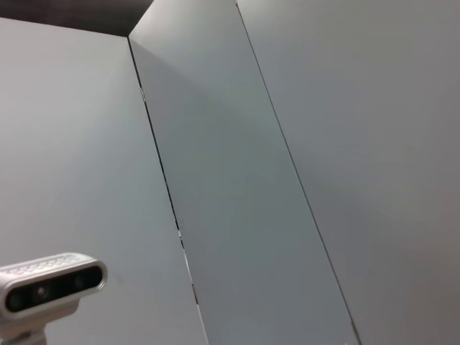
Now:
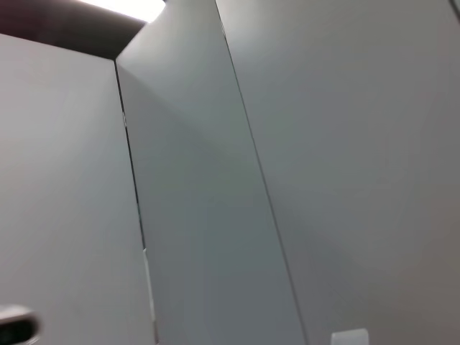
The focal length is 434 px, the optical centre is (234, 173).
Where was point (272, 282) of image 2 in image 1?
[299, 239]
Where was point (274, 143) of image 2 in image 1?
[293, 105]
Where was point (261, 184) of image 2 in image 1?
[283, 146]
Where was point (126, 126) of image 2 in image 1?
[145, 101]
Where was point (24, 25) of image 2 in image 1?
[32, 8]
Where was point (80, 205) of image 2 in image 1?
[110, 180]
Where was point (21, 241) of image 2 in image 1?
[58, 218]
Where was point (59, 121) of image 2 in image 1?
[80, 101]
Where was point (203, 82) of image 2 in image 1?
[216, 50]
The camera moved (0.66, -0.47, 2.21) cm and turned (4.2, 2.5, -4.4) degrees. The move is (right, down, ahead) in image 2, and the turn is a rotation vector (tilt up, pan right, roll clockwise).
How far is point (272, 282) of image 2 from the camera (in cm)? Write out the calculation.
Match in image 1: (299, 239)
Lens distortion: small
With the camera's turn undone = (299, 239) rotated by (-4.2, -2.5, 4.4) degrees = (274, 276)
Disparity in y = 276 - 282 = -6 px, too small to triangulate
Estimated depth ≈ 74.3 cm
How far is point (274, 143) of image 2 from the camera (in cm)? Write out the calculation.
Match in image 1: (293, 105)
Lens distortion: small
With the camera's turn undone = (293, 105) rotated by (-4.2, -2.5, 4.4) degrees = (277, 141)
Disparity in x = 277 - 274 = 3 px, too small to triangulate
Estimated depth ≈ 76.2 cm
